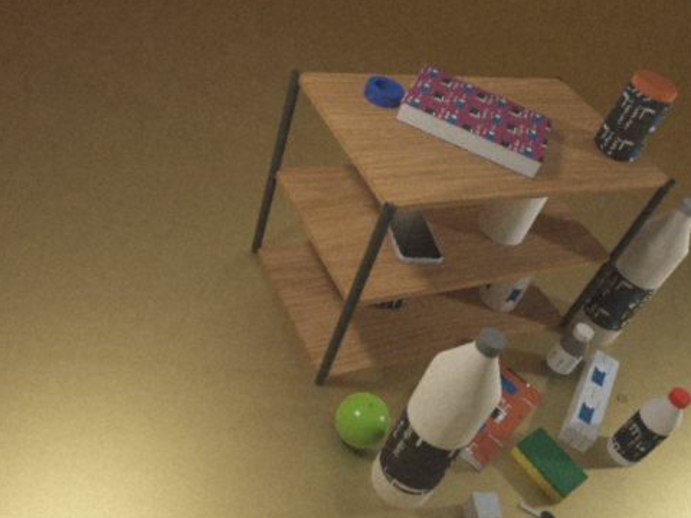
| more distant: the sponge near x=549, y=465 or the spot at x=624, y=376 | The spot at x=624, y=376 |
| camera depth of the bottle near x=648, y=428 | 0.956 m |
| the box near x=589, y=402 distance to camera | 1.043 m |
